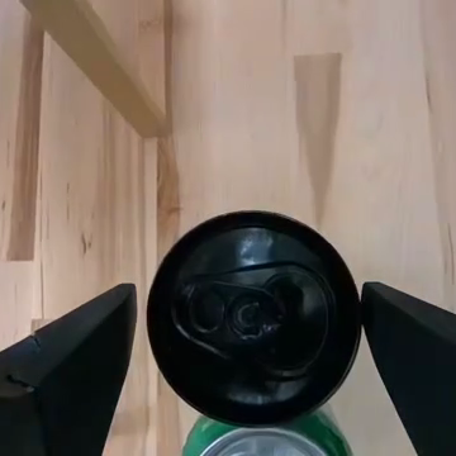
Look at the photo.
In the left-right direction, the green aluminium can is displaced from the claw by 2 centimetres right.
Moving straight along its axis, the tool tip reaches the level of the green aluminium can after 2 centimetres.
